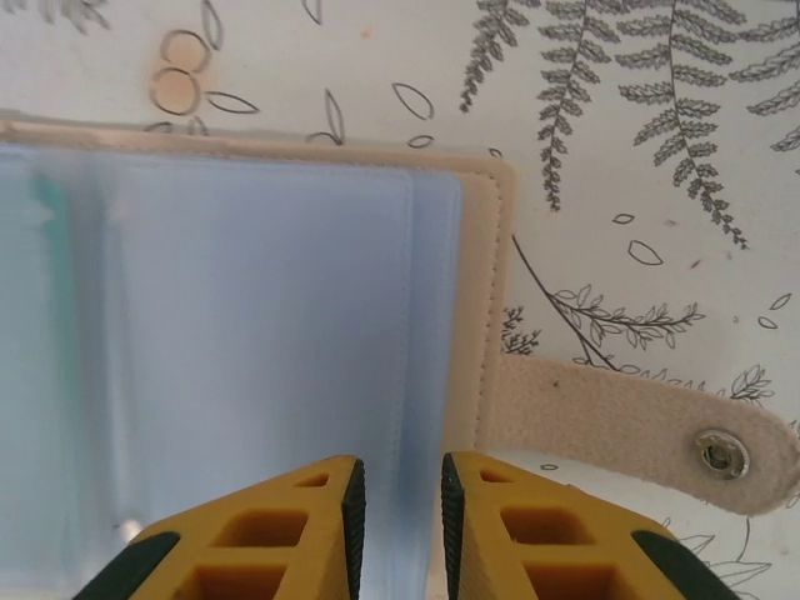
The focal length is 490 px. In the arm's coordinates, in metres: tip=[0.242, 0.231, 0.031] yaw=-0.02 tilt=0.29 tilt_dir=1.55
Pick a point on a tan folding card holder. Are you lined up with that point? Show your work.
Tan folding card holder: pixel (715, 449)
Going straight down, the gripper lands at: (404, 434)
Gap right in the image ≈ 0.074 m
Gap up in the image ≈ -0.006 m
Image right, in the arm's axes = (cos(yaw), sin(yaw)) = (cos(-0.02), sin(-0.02)) = (1.000, -0.020)
Image up, in the arm's axes = (-sin(yaw), cos(yaw)) = (0.020, 1.000)
Move = gap right * image right + gap up * image up = 0.074 * (1.000, -0.020) + (-0.006) * (0.020, 1.000) = (0.074, -0.007) m
Target = tip + move = (0.242, 0.231) + (0.074, -0.007) = (0.316, 0.224) m
Distance to move = sqrt(0.074^2 + (-0.007)^2) = 0.074 m
Lined up (within 0.02 m)? 0.074 >= 0.02, so no
